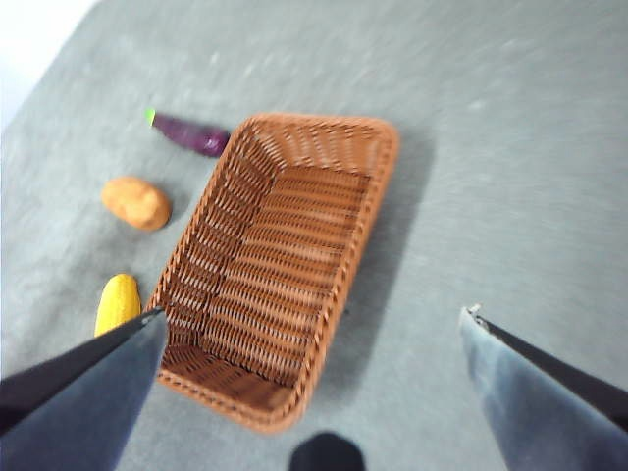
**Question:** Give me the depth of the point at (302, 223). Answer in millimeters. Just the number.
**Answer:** 460

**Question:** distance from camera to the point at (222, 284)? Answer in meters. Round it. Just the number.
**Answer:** 0.46

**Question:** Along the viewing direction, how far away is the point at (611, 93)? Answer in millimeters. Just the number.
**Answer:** 410

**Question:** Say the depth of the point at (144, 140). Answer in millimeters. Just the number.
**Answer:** 634

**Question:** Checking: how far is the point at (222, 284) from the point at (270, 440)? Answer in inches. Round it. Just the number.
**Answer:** 6

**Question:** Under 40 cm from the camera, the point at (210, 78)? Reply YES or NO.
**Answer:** NO

